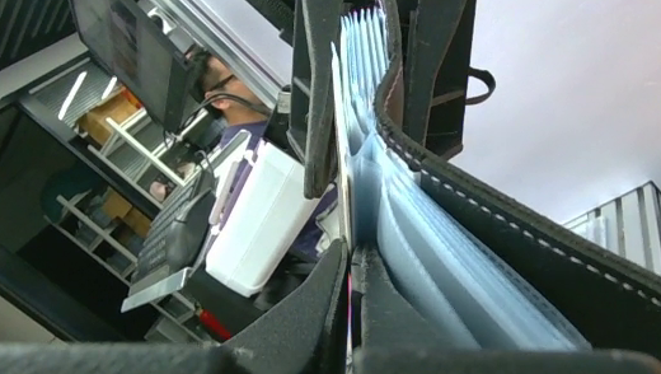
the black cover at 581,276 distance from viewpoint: 83 millimeters
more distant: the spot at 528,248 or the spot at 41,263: The spot at 41,263
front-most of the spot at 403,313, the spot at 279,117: The spot at 403,313
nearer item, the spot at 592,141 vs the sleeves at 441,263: The sleeves at 441,263
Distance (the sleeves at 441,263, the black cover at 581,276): 23 millimeters
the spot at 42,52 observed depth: 4434 millimeters
